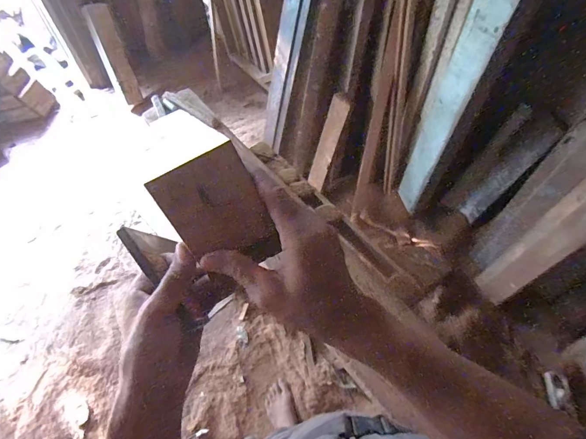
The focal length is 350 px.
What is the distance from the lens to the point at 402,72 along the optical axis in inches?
40.71

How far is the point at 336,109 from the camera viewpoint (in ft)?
3.96

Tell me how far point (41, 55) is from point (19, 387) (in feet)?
6.15

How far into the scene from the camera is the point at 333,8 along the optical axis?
102.8cm

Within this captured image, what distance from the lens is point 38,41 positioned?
2.20 meters

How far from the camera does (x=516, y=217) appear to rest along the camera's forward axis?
1040 millimetres

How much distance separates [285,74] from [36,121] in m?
1.54

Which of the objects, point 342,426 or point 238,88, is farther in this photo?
point 238,88

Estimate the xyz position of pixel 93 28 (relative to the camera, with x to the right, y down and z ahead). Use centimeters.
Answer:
(-98.1, -94.5, 175.1)

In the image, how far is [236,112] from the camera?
197.1cm

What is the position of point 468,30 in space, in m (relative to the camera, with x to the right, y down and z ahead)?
(0.428, -0.459, 0.831)

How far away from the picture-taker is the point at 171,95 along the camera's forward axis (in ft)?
3.21

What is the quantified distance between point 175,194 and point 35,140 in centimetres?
218.9

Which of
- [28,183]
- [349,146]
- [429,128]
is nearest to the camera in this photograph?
[429,128]

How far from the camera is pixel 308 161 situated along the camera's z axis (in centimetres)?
139.3

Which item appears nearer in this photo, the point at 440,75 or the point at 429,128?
the point at 440,75

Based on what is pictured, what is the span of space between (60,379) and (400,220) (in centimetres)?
143.2

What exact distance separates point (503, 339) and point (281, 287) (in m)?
1.23

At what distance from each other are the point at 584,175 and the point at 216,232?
938 mm

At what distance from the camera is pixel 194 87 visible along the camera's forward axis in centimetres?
228.8

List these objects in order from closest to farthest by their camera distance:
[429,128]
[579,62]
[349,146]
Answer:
[579,62], [429,128], [349,146]

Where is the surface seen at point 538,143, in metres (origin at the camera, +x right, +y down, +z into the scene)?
(0.716, -0.221, 0.990)

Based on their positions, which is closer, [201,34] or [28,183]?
[28,183]
